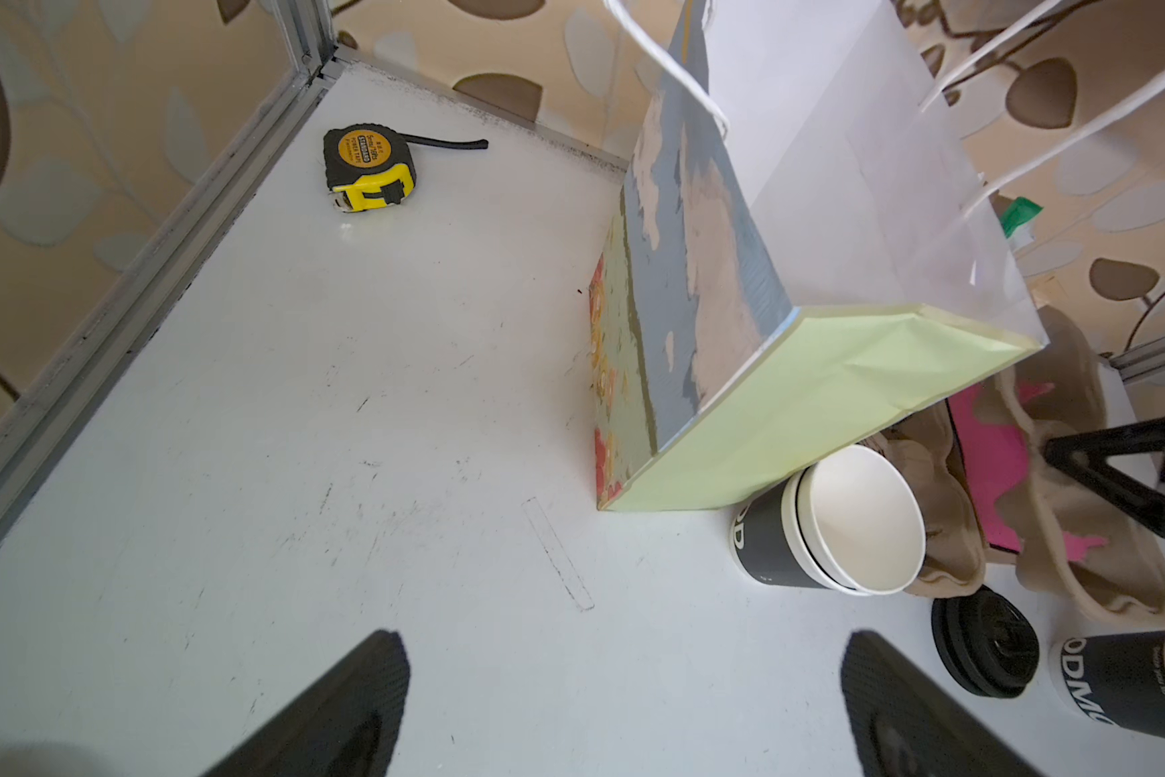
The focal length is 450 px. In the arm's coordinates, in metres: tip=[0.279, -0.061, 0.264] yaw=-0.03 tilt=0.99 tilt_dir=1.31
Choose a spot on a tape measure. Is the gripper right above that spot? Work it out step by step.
Tape measure: at (368, 152)
Where the gripper would land: (506, 653)
Error right in the image ≈ -0.165 m
Error up in the image ≈ 0.358 m
Image right, in the arm's axes = (cos(yaw), sin(yaw)) = (cos(-0.03), sin(-0.03)) = (1.000, -0.030)
Image up, in the arm's axes = (-sin(yaw), cos(yaw)) = (0.030, 1.000)
Move = error right · image right + error up · image up = -0.165 · (1.000, -0.030) + 0.358 · (0.030, 1.000) = (-0.154, 0.363) m
Target = tip + move = (0.279, -0.061) + (-0.154, 0.363) = (0.125, 0.302) m
Length of the move = √((-0.154)² + 0.363²) = 0.394 m
Lined up (within 0.02 m)? 0.394 ≥ 0.02, so no
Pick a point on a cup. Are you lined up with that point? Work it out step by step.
Cup: at (810, 526)
Where the gripper would land: (506, 653)
Error right in the image ≈ 0.165 m
Error up in the image ≈ 0.066 m
Image right, in the arm's axes = (cos(yaw), sin(yaw)) = (cos(-0.03), sin(-0.03)) = (1.000, -0.030)
Image up, in the arm's axes = (-sin(yaw), cos(yaw)) = (0.030, 1.000)
Move = error right · image right + error up · image up = 0.165 · (1.000, -0.030) + 0.066 · (0.030, 1.000) = (0.167, 0.061) m
Target = tip + move = (0.279, -0.061) + (0.167, 0.061) = (0.446, 0.000) m
Length of the move = √(0.167² + 0.061²) = 0.178 m
Lined up (within 0.02 m)? 0.178 ≥ 0.02, so no
